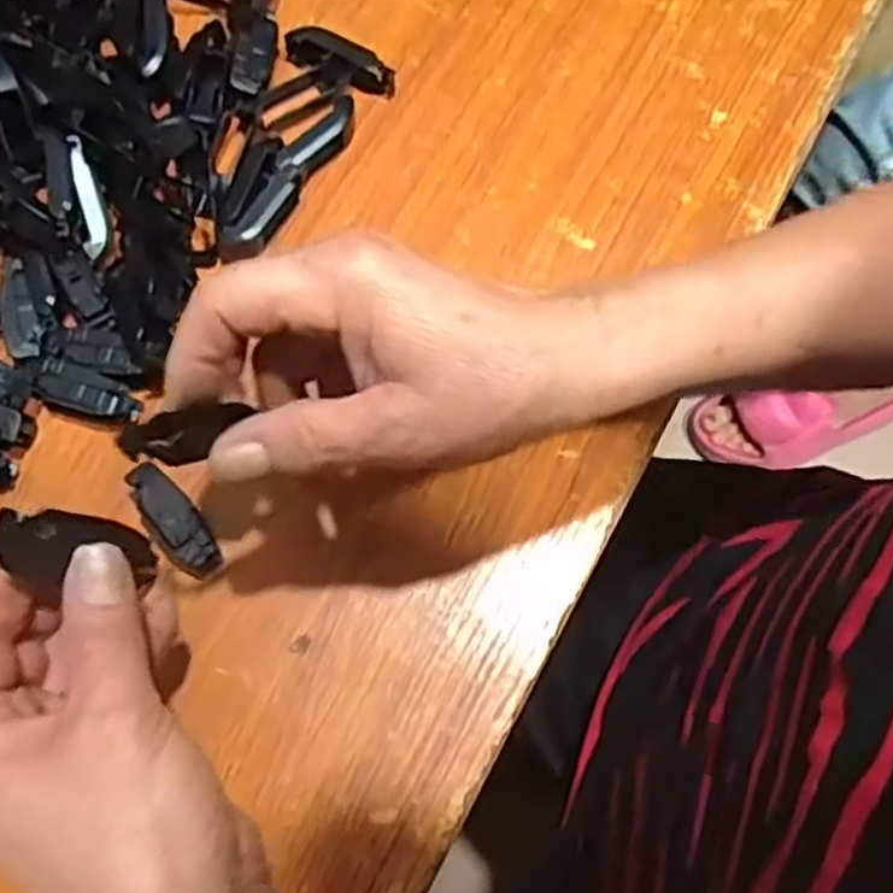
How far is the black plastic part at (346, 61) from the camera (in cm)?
42.6
